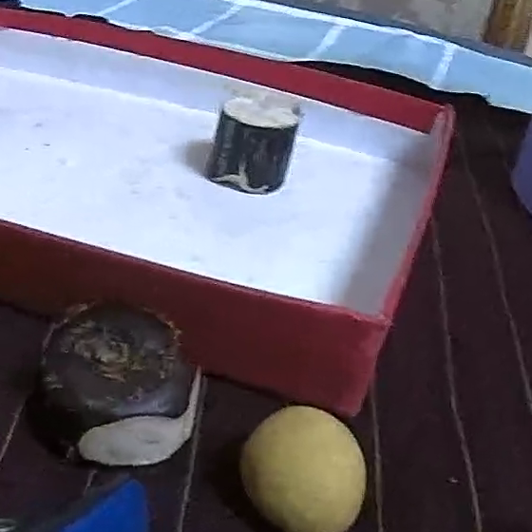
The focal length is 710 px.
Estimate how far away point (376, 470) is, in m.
0.178
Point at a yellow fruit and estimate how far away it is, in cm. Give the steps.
Location: (304, 464)
Endpoints: (258, 426), (354, 521)
Size in the image = √((354 − 258)² + (521 − 426)²) = 135 px
True size ≈ 3.0 cm
Distance = focal length × true size ÷ size in the image = 710 × 3.0 ÷ 135 = 15.8 cm
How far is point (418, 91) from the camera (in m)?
0.425
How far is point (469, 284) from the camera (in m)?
0.267
